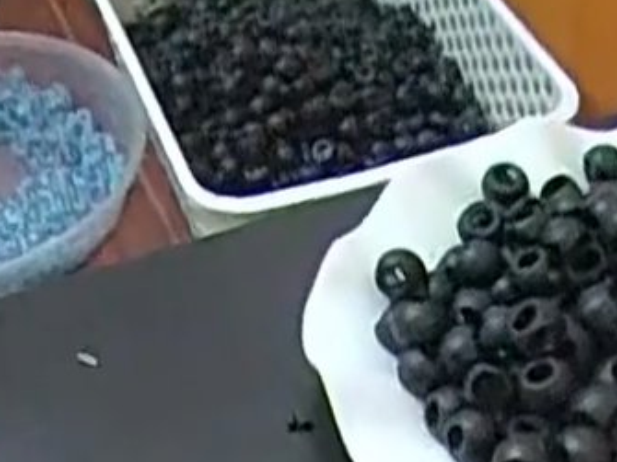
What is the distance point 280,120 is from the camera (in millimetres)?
698

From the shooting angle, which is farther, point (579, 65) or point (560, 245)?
point (579, 65)

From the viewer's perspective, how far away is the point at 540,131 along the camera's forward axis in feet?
1.390

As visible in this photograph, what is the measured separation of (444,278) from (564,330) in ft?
0.160

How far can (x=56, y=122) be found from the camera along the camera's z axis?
32.08 inches

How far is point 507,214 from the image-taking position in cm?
38.4

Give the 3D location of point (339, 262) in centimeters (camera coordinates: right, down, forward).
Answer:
(0.9, 0.9, 38.8)

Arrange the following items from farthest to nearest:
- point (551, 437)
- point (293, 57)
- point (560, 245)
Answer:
point (293, 57) → point (560, 245) → point (551, 437)

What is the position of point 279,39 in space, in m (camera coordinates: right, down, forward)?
(-0.015, -0.101, 0.690)

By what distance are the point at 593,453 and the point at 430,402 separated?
2.04 inches

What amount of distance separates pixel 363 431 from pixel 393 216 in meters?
0.078

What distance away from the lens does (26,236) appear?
74.4 centimetres

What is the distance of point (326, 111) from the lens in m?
0.707

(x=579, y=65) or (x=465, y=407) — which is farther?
(x=579, y=65)

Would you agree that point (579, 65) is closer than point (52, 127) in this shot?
Yes

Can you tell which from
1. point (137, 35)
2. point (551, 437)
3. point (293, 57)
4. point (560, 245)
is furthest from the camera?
point (137, 35)

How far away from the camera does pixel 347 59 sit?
2.314 ft

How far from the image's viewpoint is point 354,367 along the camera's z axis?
1.207 ft

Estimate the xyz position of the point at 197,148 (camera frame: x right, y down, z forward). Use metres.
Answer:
(-0.060, -0.045, 0.710)

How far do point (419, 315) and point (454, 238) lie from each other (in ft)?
0.136

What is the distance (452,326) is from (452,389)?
18 millimetres

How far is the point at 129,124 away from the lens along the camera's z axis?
31.43 inches

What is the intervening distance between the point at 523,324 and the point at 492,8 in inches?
14.16
